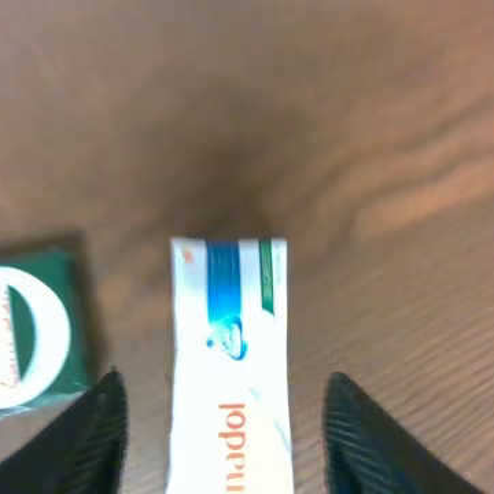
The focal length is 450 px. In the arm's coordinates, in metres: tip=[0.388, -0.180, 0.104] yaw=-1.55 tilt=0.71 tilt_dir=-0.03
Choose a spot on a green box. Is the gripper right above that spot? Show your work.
Green box: at (2, 349)
Going straight down, the gripper lands at: (215, 392)
Gap right in the image ≈ -0.088 m
Gap up in the image ≈ 0.016 m
Image right, in the arm's axes = (cos(yaw), sin(yaw)) = (cos(-1.55), sin(-1.55)) = (0.021, -1.000)
Image up, in the arm's axes = (-sin(yaw), cos(yaw)) = (1.000, 0.021)
Move = gap right × image right + gap up × image up = -0.088 × (0.021, -1.000) + 0.016 × (1.000, 0.021) = (0.014, 0.088) m
Target = tip + move = (0.388, -0.180) + (0.014, 0.088) = (0.402, -0.092) m
Distance to move = √(0.014² + 0.088²) = 0.089 m
Lined up (within 0.02 m)? 0.089 ≥ 0.02, so no
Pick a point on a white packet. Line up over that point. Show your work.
White packet: at (231, 420)
Going straight down, the gripper lands at: (215, 392)
Gap right in the image ≈ 0.006 m
Gap up in the image ≈ -0.010 m
Image right, in the arm's axes = (cos(yaw), sin(yaw)) = (cos(-1.55), sin(-1.55)) = (0.021, -1.000)
Image up, in the arm's axes = (-sin(yaw), cos(yaw)) = (1.000, 0.021)
Move = gap right × image right + gap up × image up = 0.006 × (0.021, -1.000) + (-0.010) × (1.000, 0.021) = (-0.010, -0.006) m
Target = tip + move = (0.388, -0.180) + (-0.010, -0.006) = (0.378, -0.186) m
Distance to move = √((-0.010)² + (-0.006)²) = 0.012 m
Lined up before moving (within 0.02 m)? 0.012 < 0.02, so yes
